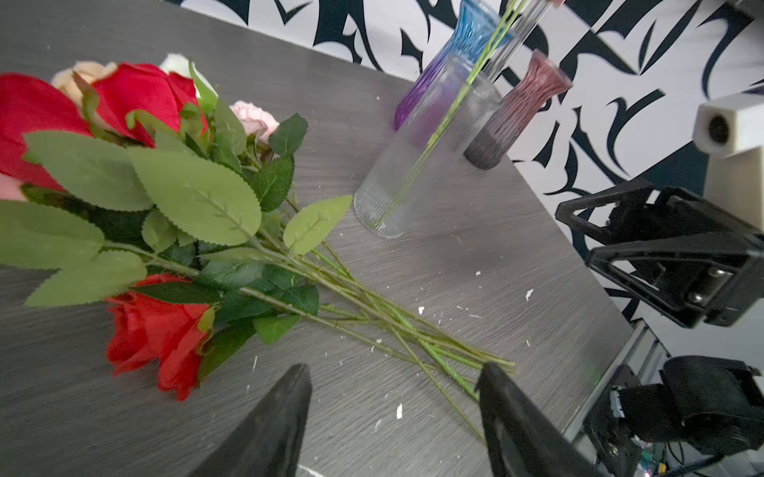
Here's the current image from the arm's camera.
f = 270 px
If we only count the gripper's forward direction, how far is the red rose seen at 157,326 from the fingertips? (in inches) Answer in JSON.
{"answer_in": 2.3}

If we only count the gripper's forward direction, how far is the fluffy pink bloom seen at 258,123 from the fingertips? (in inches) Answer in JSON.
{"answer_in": 9.6}

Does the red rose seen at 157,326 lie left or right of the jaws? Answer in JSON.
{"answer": "left"}

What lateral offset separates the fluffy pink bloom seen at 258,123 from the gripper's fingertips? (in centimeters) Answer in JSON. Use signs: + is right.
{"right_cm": -13.9}

